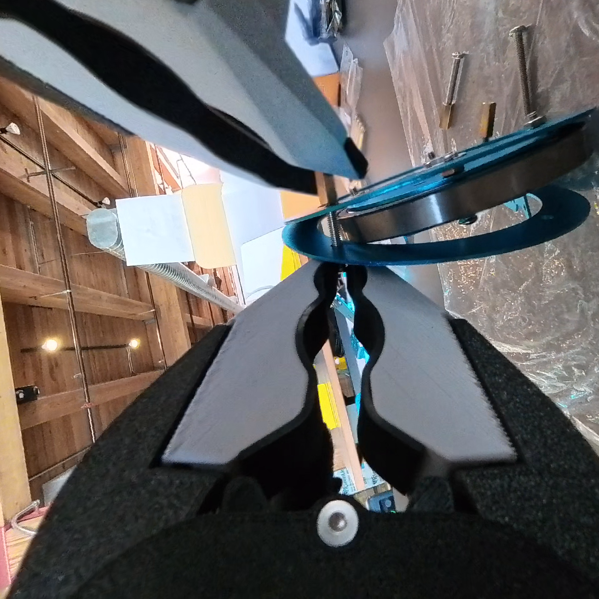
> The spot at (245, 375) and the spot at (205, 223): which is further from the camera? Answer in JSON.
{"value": "spot at (205, 223)"}
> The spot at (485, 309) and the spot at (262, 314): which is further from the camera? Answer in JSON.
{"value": "spot at (485, 309)"}
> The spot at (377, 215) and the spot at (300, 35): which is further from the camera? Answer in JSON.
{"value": "spot at (300, 35)"}
